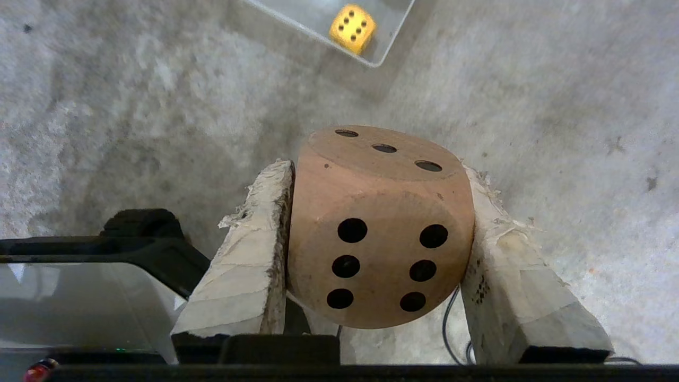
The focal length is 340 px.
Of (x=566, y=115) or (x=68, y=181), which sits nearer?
(x=566, y=115)

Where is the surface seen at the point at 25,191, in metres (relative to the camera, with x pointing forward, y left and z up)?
(0.583, 0.547, 0.004)

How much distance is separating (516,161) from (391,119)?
0.679ft

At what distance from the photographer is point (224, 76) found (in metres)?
0.53

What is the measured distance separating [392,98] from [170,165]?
376mm

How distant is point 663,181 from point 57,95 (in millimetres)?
982

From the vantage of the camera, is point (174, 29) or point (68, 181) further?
point (68, 181)

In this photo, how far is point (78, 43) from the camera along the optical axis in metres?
0.53

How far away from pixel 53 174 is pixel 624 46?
3.039 feet

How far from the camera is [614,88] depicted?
0.51m

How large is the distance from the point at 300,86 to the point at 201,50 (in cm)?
16.3

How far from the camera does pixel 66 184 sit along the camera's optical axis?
0.58 metres

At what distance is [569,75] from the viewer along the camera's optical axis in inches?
19.91

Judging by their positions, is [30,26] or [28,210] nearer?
[30,26]

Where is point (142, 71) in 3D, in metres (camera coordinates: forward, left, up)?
(0.536, 0.316, 0.192)

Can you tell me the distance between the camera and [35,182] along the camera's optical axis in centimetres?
57.9

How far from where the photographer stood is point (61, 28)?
530 mm

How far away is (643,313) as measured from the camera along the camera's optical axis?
0.57m

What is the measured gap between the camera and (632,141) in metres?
0.52

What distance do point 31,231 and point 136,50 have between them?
373mm

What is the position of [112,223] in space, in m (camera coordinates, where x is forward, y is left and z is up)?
(0.484, 0.328, -0.043)
